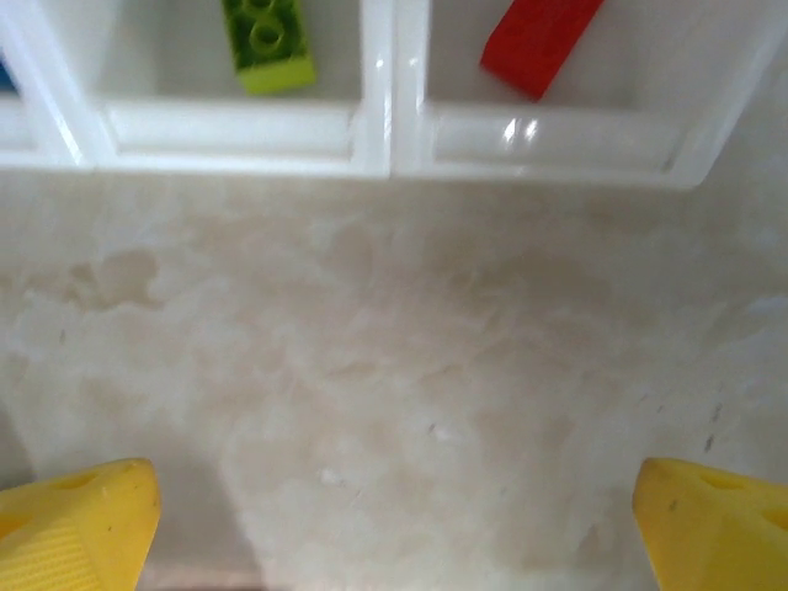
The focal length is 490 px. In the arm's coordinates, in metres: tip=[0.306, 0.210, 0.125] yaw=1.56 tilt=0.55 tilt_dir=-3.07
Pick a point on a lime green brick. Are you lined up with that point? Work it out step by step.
Lime green brick: at (265, 38)
Where the gripper would land: (407, 410)
Offset right in the picture ≈ -0.059 m
Offset up in the picture ≈ 0.156 m
Picture right, in the arm's axes = (cos(yaw), sin(yaw)) = (cos(1.56), sin(1.56)) = (0.011, 1.000)
Picture up, in the arm's axes = (-sin(yaw), cos(yaw)) = (-1.000, 0.011)
Move = offset right × picture right + offset up × picture up = -0.059 × (0.011, 1.000) + 0.156 × (-1.000, 0.011) = (-0.157, -0.057) m
New position = tip + move = (0.306, 0.210) + (-0.157, -0.057) = (0.149, 0.153) m
Distance to move = √((-0.157)² + (-0.057)²) = 0.167 m
Lined up (within 0.02 m)? 0.167 ≥ 0.02, so no
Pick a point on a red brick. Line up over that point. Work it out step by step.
Red brick: at (539, 38)
Where the gripper would land: (407, 410)
Offset right in the picture ≈ 0.054 m
Offset up in the picture ≈ 0.151 m
Picture right, in the arm's axes = (cos(yaw), sin(yaw)) = (cos(1.56), sin(1.56)) = (0.011, 1.000)
Picture up, in the arm's axes = (-sin(yaw), cos(yaw)) = (-1.000, 0.011)
Move = offset right × picture right + offset up × picture up = 0.054 × (0.011, 1.000) + 0.151 × (-1.000, 0.011) = (-0.150, 0.056) m
New position = tip + move = (0.306, 0.210) + (-0.150, 0.056) = (0.156, 0.266) m
Distance to move = √((-0.150)² + 0.056²) = 0.160 m
Lined up before moving (within 0.02 m)? 0.160 ≥ 0.02, so no
